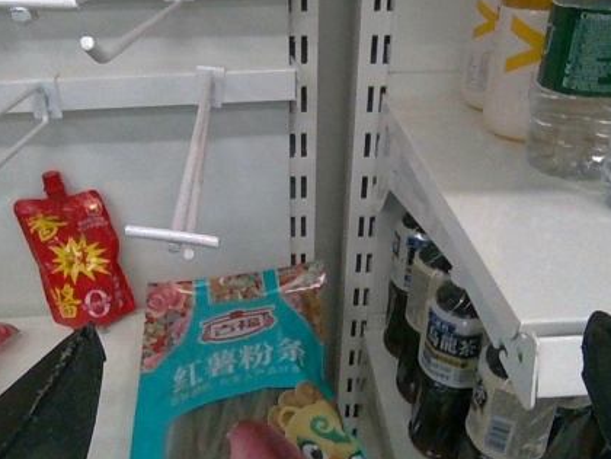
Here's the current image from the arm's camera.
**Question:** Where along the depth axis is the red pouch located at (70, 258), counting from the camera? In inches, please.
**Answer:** I'd say 23.5 in.

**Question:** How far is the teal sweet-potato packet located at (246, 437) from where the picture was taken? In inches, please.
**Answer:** Approximately 17.6 in.

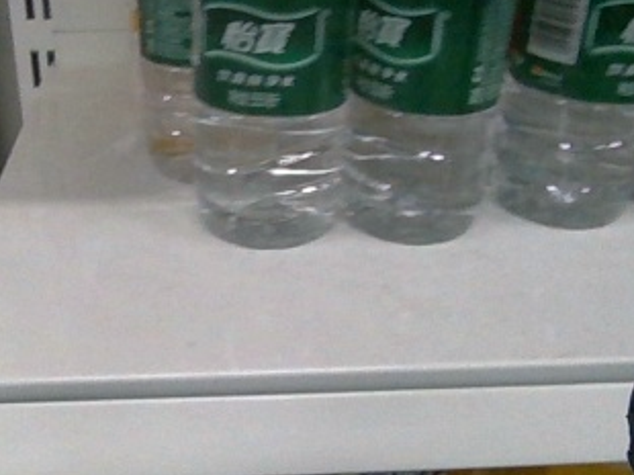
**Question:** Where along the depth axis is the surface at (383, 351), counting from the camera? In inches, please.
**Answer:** I'd say 11.6 in.

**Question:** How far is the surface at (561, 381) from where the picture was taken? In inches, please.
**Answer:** Approximately 11.8 in.

